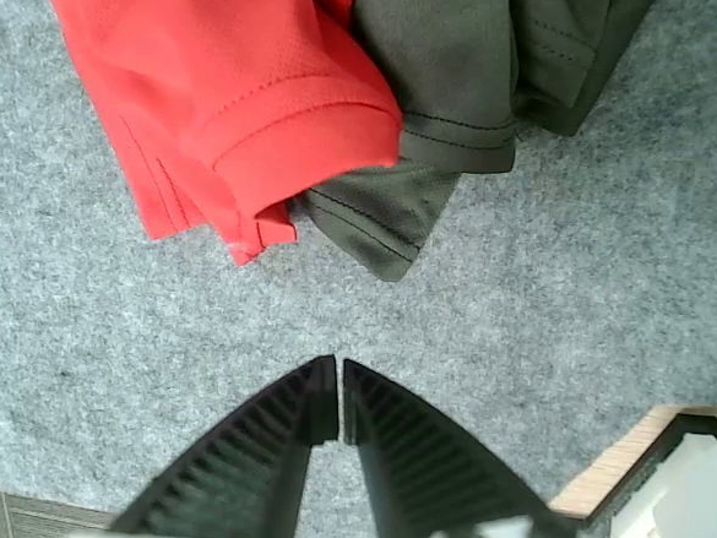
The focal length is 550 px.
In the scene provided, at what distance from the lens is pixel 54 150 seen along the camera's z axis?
25.0 cm

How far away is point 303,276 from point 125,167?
0.287 ft

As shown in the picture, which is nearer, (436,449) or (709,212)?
(436,449)

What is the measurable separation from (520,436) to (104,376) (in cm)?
19.6

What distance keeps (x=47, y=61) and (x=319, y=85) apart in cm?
16.4

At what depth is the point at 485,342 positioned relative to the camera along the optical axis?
218 mm

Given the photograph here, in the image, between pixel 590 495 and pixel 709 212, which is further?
pixel 590 495

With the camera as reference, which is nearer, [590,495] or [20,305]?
[590,495]

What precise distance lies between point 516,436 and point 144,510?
172 millimetres

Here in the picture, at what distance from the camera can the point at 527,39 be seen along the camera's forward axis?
16.0 centimetres

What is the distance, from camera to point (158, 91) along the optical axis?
18.5 cm

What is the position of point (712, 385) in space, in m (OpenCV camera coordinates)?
(0.128, 0.042, 0.197)

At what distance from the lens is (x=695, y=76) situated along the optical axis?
0.179m

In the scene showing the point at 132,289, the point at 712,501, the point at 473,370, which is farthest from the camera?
the point at 132,289

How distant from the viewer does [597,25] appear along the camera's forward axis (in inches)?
6.46

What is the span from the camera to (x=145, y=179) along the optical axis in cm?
23.5

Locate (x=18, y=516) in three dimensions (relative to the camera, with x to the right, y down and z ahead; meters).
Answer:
(-0.777, 0.567, 1.271)

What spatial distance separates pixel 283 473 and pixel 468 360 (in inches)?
5.53

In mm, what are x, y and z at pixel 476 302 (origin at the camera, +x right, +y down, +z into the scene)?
(46, 13, 215)

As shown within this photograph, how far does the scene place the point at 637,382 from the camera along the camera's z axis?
0.203m

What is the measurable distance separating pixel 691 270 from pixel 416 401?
0.132m

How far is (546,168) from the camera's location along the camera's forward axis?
0.197m

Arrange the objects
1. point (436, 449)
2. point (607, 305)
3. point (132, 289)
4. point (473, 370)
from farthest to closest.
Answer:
point (132, 289)
point (473, 370)
point (607, 305)
point (436, 449)
